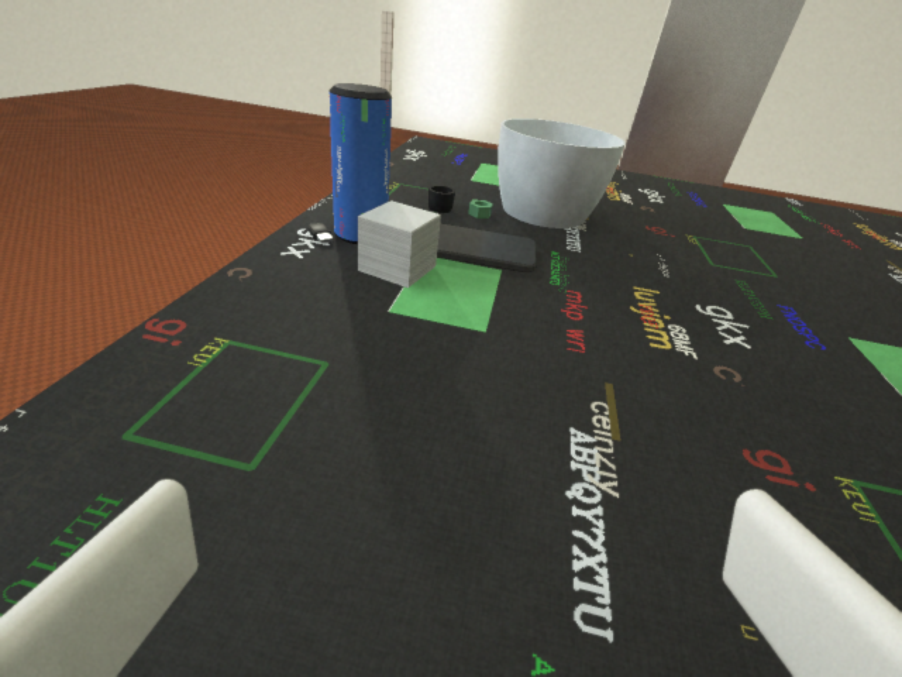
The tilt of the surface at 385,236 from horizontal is 90 degrees.
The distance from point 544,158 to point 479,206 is 9.1 cm.
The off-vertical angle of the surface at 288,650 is 90 degrees.
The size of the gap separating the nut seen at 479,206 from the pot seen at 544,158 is 1.8 cm.
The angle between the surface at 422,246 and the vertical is 0 degrees.
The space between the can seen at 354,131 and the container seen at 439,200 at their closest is 8.8 cm.
